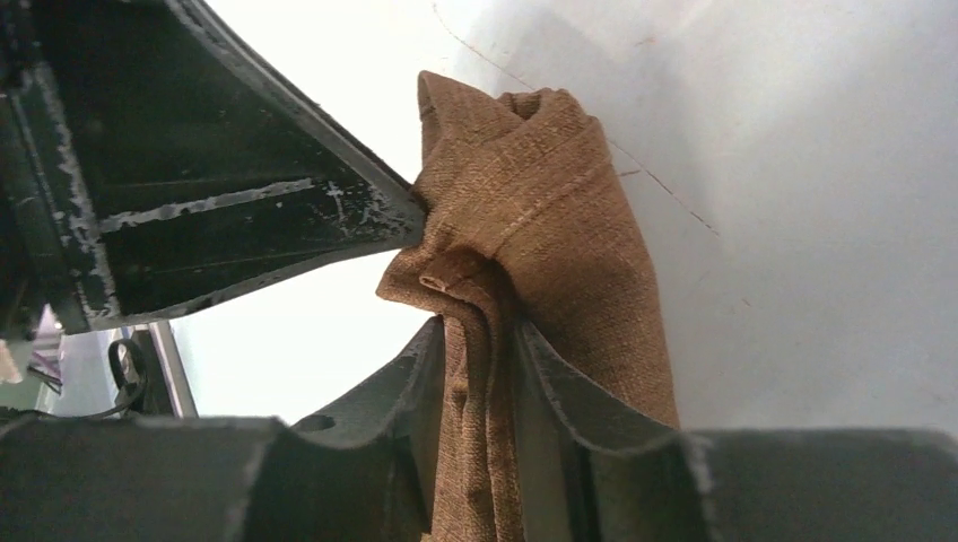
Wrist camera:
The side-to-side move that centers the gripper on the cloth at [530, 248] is 1.4 cm to the right.
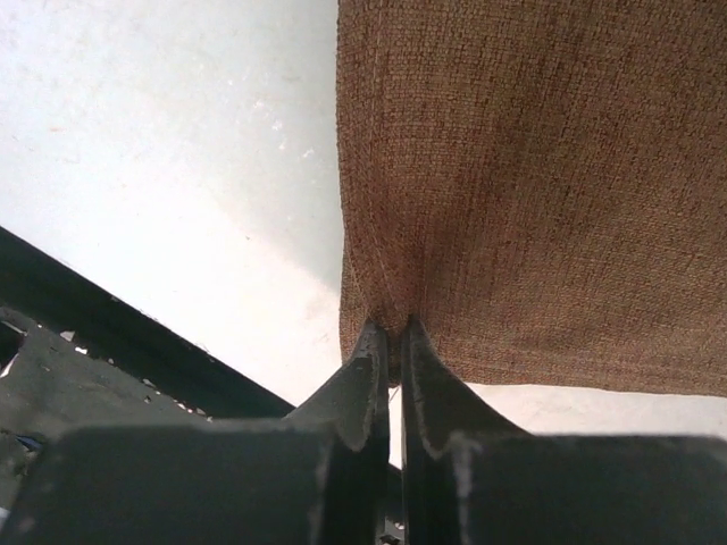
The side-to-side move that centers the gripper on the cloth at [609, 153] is 5.2 cm to the right.
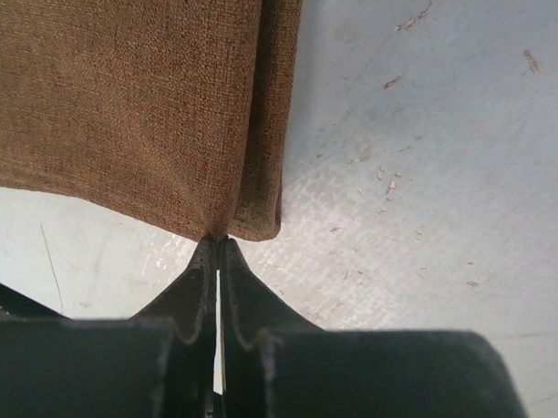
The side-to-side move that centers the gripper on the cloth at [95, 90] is 4.7 cm to the left.
